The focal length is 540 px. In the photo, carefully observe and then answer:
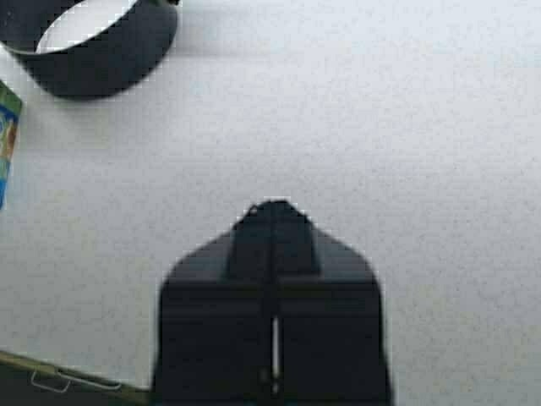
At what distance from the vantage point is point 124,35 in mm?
604

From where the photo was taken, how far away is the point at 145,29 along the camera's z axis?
625mm

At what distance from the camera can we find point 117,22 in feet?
1.930

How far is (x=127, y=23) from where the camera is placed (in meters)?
0.598

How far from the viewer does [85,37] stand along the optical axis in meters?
0.705

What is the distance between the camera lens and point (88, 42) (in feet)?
1.908
